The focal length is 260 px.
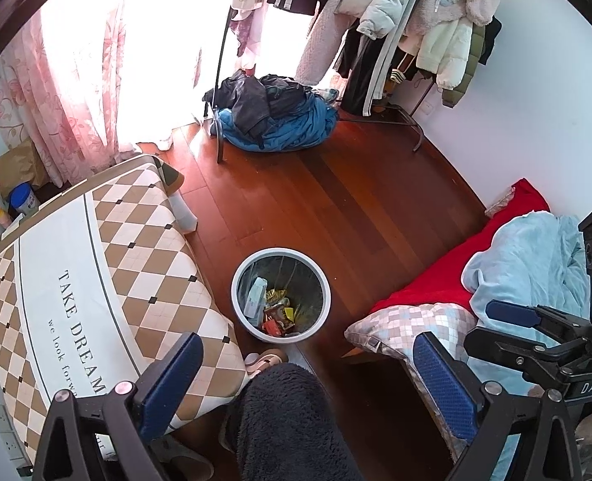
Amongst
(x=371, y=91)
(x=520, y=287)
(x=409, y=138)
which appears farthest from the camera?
(x=409, y=138)

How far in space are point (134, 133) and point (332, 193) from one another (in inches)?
39.39

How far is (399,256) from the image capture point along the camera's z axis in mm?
1110

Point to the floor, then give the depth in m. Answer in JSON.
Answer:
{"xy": [347, 193], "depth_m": 1.217}

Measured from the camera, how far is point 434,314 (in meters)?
0.465

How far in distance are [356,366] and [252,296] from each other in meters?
0.466

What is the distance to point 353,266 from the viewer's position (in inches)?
40.23

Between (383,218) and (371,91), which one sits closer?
(371,91)

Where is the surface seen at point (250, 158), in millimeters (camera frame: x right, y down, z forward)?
(-221, -400, 1186)

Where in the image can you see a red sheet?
(451,276)

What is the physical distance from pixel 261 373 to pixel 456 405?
13.76 inches

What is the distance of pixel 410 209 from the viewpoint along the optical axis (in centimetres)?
128.8

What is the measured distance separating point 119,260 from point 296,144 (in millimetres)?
993

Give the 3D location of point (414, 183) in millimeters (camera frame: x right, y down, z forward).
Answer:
(718, -362, 1418)

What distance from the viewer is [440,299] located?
1.706 ft

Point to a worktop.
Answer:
[76, 276]

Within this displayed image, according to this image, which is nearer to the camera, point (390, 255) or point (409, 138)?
point (390, 255)

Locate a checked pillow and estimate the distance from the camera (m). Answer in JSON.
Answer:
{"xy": [409, 326], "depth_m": 0.472}

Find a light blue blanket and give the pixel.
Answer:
(530,264)

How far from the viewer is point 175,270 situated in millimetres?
410

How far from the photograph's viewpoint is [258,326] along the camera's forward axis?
2.409 ft

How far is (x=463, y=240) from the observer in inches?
51.06

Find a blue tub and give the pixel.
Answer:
(23,197)
